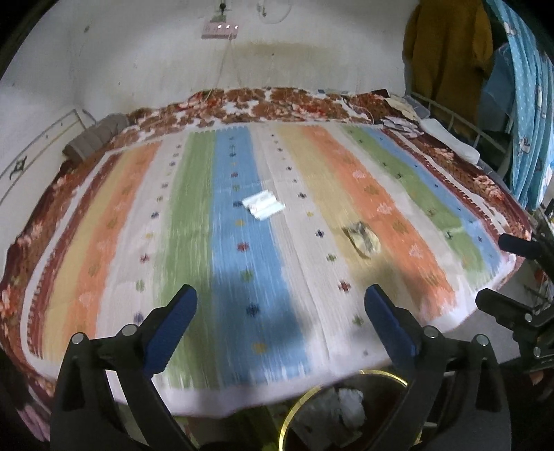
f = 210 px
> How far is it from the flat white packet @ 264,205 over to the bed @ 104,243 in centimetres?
38 cm
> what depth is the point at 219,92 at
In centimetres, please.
94 cm
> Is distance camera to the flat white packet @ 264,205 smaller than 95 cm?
Yes
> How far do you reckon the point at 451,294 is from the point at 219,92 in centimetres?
127 cm
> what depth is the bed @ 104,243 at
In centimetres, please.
35 cm
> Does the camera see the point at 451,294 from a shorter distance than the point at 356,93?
Yes
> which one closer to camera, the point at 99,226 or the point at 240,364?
The point at 240,364
